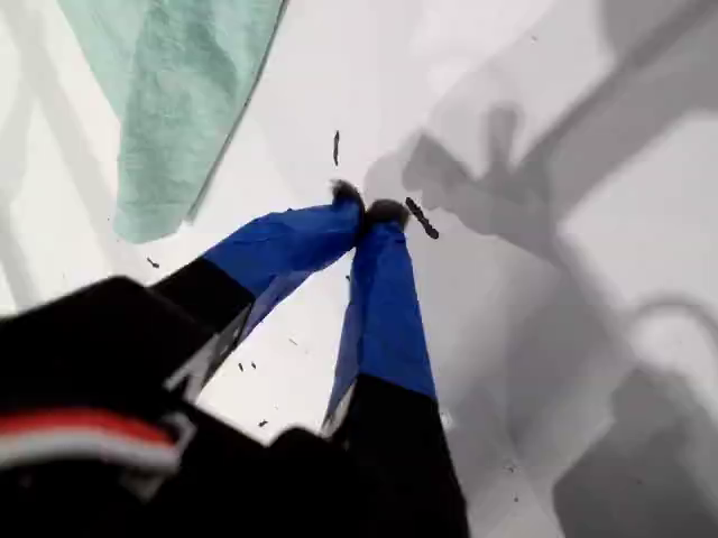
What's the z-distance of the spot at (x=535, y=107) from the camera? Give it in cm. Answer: 13.4
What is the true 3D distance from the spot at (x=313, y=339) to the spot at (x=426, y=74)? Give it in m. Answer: 0.099
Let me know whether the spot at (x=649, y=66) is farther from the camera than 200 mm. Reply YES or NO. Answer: NO.
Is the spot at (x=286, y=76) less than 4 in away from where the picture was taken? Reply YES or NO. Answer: NO.
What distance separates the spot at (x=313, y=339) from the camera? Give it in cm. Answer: 20.0
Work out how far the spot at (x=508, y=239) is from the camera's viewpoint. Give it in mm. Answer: 147
